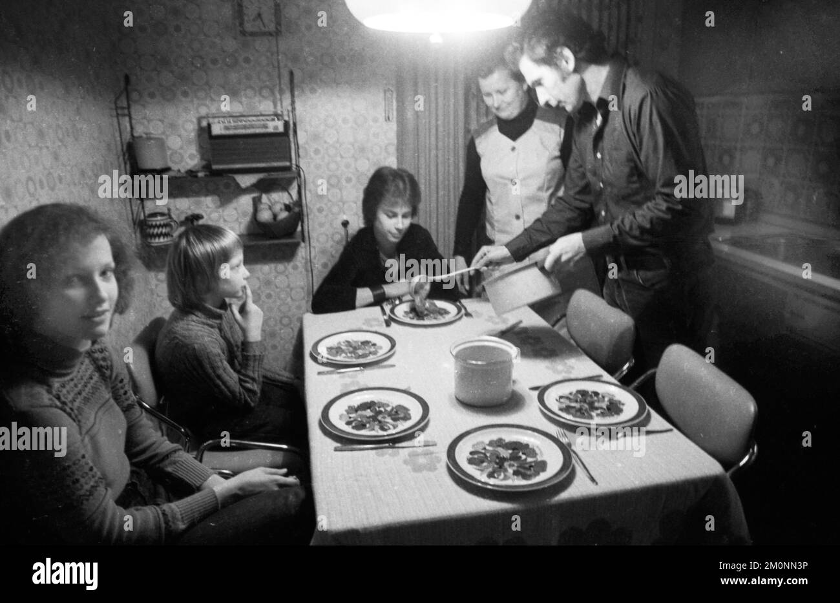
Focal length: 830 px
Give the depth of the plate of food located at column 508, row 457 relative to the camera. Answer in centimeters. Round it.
About 175 centimeters.
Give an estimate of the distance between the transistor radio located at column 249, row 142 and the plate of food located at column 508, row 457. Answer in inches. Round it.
About 72 inches.
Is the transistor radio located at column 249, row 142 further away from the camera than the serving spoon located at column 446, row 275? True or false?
True.
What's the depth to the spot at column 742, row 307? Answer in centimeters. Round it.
About 311 centimeters.
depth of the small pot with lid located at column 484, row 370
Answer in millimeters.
About 1907 millimeters.
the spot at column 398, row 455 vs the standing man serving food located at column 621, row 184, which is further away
The standing man serving food located at column 621, row 184.
